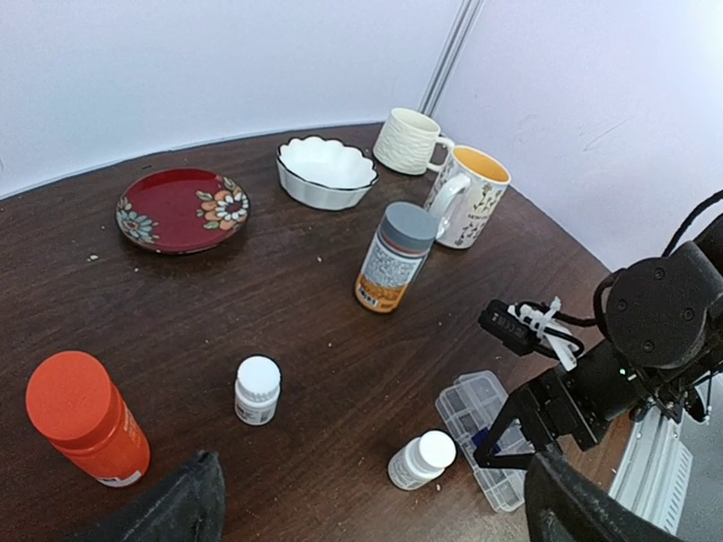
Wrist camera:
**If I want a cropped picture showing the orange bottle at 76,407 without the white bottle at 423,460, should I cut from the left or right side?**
right

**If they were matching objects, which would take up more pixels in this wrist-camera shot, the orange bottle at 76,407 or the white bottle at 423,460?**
the orange bottle

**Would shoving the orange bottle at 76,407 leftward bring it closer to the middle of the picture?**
no

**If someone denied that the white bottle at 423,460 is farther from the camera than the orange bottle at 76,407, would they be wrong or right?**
wrong

